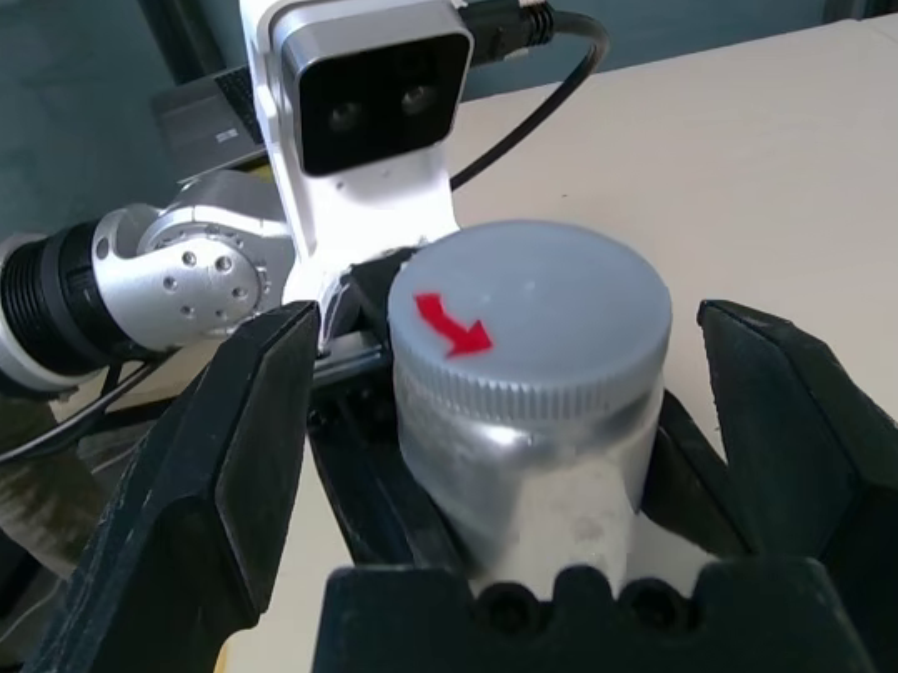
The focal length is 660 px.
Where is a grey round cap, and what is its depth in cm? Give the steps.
Position in the image: (527, 320)
Edge pixels: (390, 323), (670, 323)
Span in the image = 670 - 390 = 280 px
Real span ≈ 4.6 cm
Distance from the camera = focal length * real span / span in the image = 660 * 4.6 / 280 = 10.8 cm
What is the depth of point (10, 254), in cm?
26.8
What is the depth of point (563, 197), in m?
0.505
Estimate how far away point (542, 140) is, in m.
0.586
